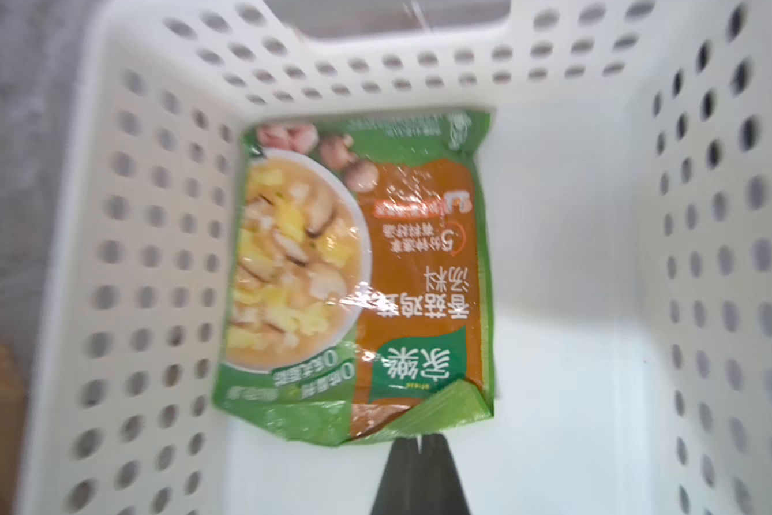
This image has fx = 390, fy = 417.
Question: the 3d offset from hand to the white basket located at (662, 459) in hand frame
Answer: Right 9.2 centimetres / down 5.0 centimetres / forward 3.5 centimetres.

